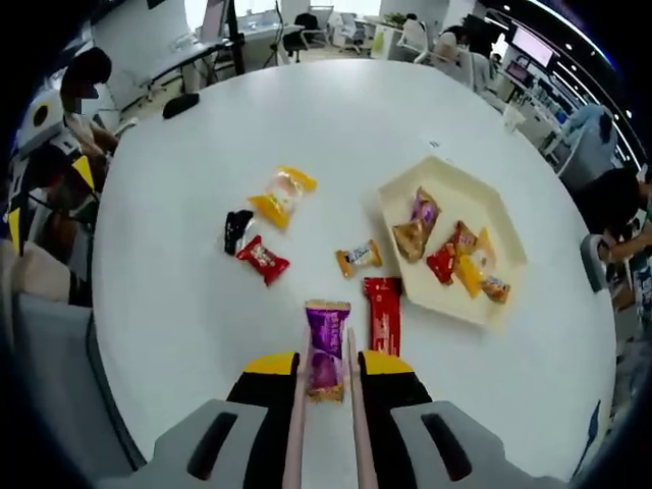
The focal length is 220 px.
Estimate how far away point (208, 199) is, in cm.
22.9
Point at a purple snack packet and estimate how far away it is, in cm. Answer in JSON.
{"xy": [327, 316], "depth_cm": 13.0}
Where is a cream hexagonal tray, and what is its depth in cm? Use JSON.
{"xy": [465, 198], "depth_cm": 25.2}
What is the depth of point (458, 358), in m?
0.173
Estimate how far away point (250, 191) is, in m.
0.236
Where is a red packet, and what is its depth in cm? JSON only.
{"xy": [383, 290], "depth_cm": 19.0}
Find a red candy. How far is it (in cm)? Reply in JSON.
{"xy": [270, 265], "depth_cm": 19.2}
